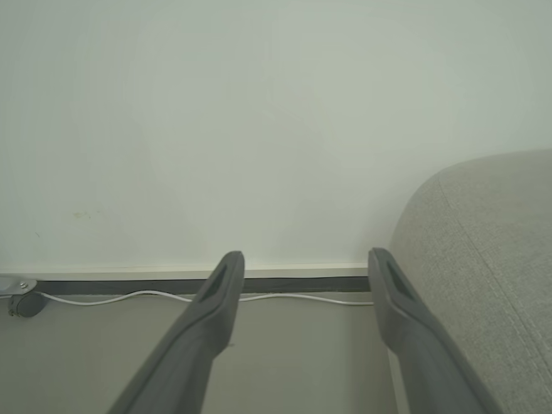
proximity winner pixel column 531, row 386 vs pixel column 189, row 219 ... pixel column 531, row 386
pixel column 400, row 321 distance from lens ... 0.076 m
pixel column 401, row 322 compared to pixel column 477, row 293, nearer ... pixel column 401, row 322
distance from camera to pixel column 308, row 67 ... 0.420 m
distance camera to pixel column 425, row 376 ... 0.061 m
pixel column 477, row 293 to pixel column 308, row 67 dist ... 0.346 m
